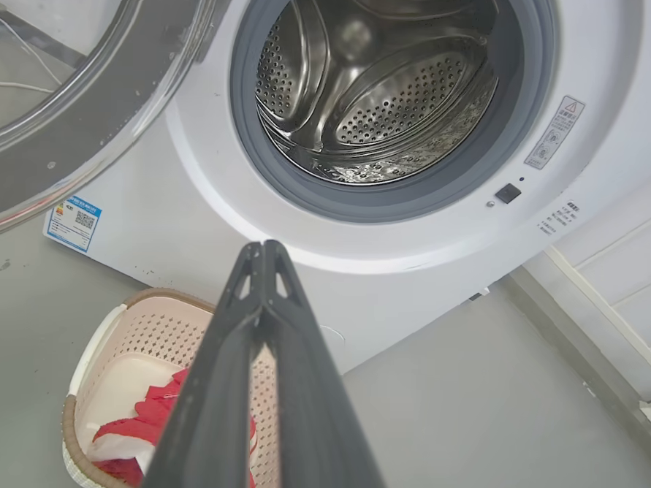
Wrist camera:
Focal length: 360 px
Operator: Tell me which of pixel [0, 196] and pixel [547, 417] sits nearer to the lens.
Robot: pixel [0, 196]
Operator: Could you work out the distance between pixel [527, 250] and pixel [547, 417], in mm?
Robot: 965
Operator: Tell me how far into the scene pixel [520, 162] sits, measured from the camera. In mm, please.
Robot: 458
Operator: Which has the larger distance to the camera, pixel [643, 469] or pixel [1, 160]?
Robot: pixel [643, 469]
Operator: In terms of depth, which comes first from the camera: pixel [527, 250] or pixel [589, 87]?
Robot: pixel [589, 87]
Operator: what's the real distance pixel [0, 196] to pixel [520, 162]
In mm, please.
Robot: 522
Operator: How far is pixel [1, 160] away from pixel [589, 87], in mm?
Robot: 547
